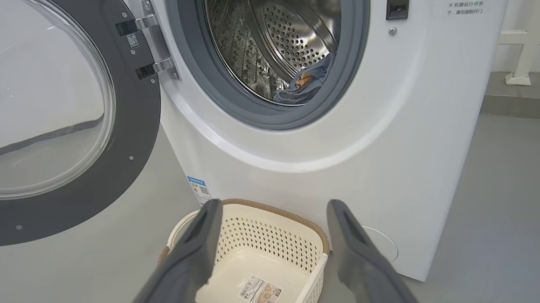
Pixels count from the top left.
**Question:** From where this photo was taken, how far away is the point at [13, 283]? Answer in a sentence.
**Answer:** The point at [13, 283] is at a depth of 64.5 cm.

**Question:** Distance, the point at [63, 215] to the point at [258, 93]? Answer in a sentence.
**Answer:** In the real scene, the point at [63, 215] and the point at [258, 93] are separated by 42.6 cm, point to point.

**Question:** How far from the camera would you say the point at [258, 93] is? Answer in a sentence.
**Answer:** From the lens, the point at [258, 93] is about 58.5 cm away.

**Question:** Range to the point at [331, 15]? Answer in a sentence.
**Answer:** Relative to the camera, the point at [331, 15] sits at a depth of 63.7 cm.

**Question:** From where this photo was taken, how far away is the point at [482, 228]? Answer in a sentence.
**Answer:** The point at [482, 228] appears at a camera distance of 55.2 cm.

